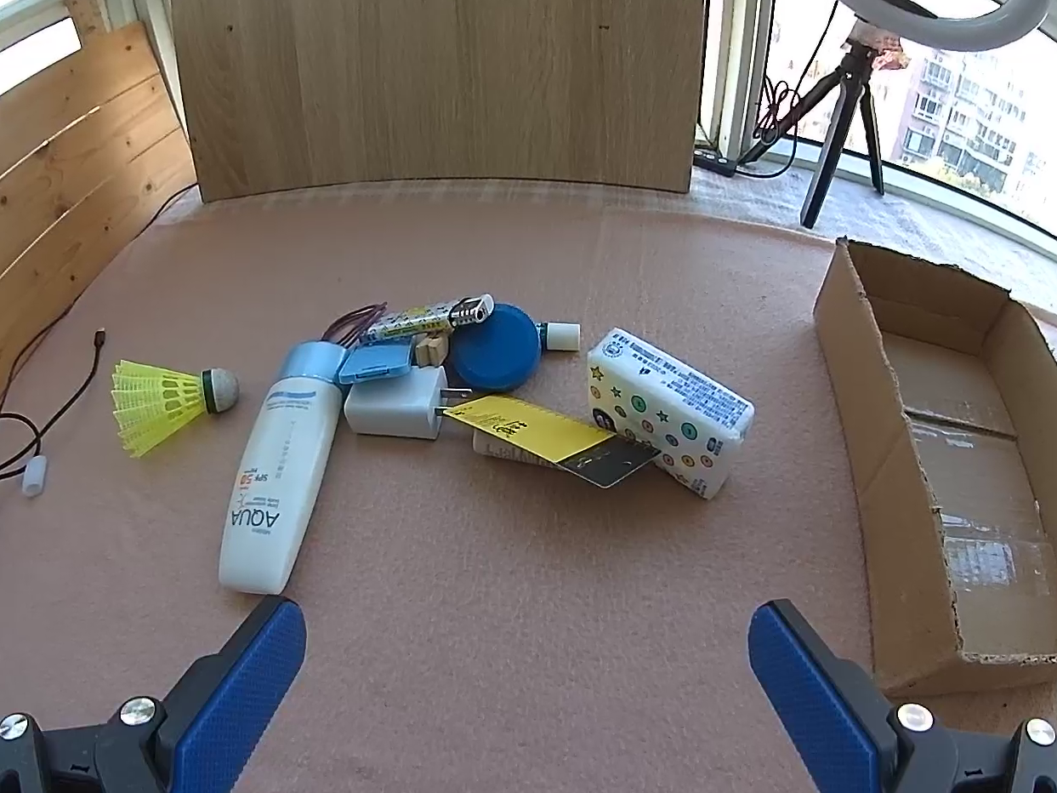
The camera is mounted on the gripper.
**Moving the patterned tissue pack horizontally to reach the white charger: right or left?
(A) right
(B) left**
B

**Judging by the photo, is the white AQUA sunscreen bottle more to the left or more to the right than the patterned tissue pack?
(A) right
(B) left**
B

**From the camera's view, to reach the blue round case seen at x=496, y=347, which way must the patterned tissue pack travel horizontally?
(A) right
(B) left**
B

